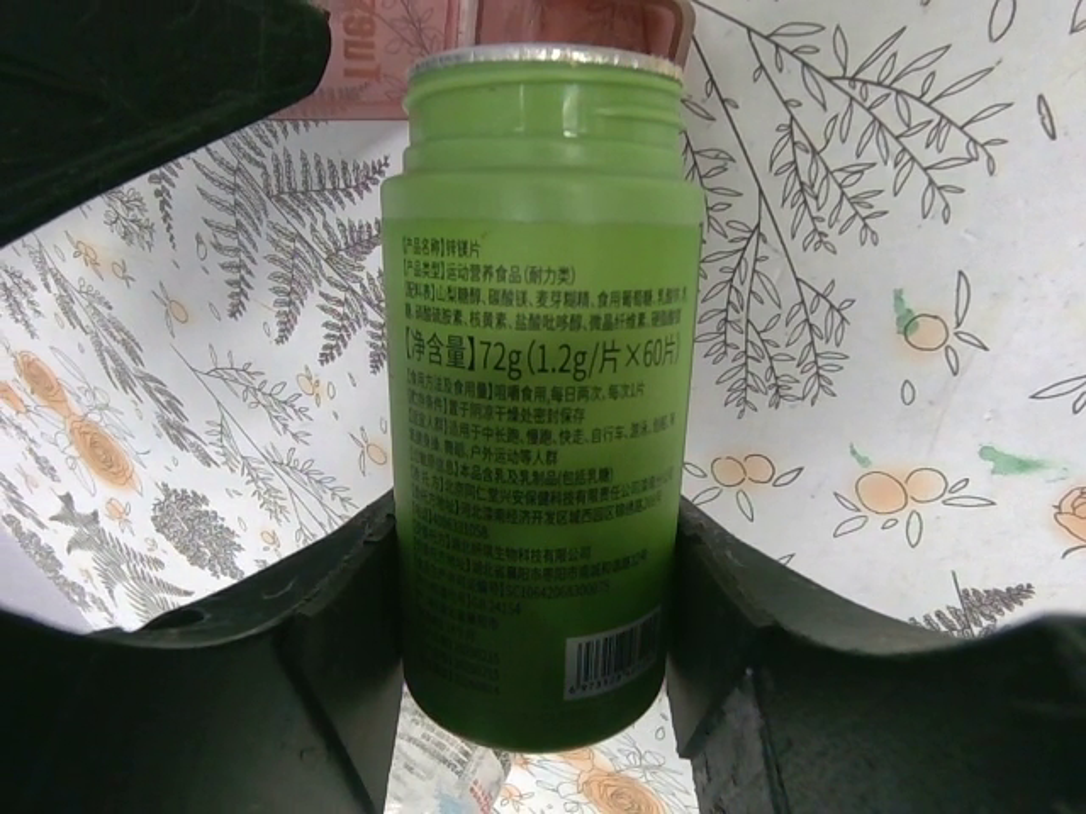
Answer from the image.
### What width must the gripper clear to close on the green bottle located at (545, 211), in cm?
To grasp the green bottle located at (545, 211), the gripper must open about 4.4 centimetres.

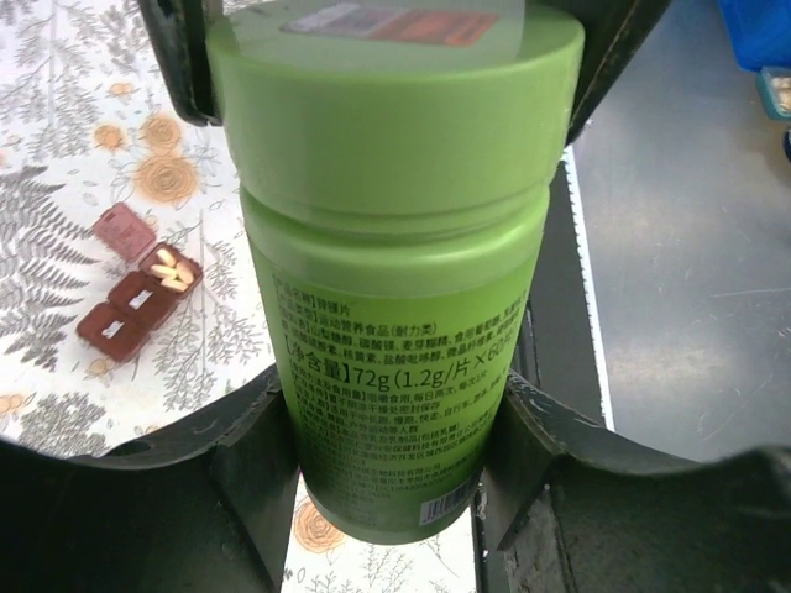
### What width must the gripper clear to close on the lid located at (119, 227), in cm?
To grasp the lid located at (119, 227), the gripper must open about 3.6 centimetres.

